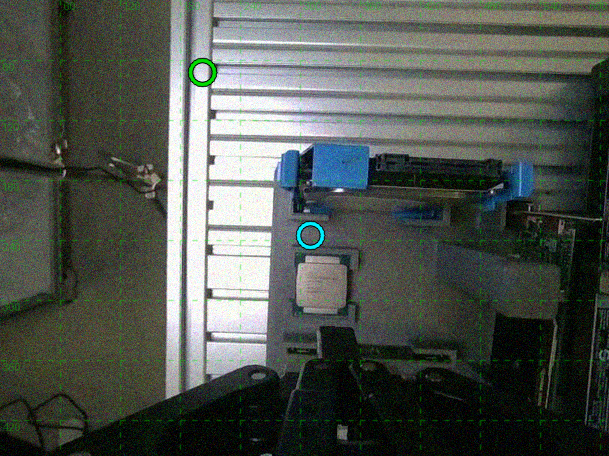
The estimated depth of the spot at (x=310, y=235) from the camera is 33.2 cm.
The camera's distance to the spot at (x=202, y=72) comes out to 33.6 cm.
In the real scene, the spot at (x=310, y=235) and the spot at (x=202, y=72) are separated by 17.2 cm, point to point.
